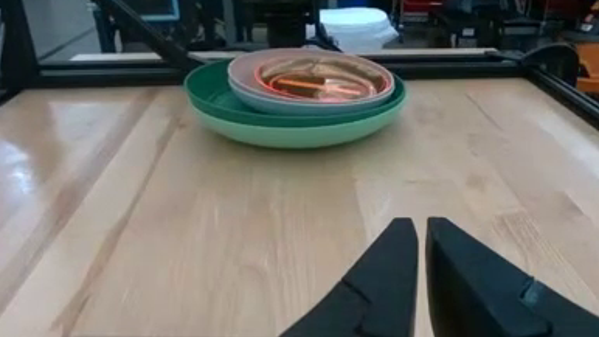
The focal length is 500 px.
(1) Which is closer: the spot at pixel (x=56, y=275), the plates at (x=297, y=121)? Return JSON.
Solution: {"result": "spot at pixel (x=56, y=275)"}
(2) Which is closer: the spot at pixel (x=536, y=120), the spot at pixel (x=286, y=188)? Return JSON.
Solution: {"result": "spot at pixel (x=286, y=188)"}
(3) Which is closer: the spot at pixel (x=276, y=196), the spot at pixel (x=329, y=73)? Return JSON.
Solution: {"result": "spot at pixel (x=276, y=196)"}
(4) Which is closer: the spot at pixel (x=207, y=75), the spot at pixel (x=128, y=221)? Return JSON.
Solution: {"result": "spot at pixel (x=128, y=221)"}
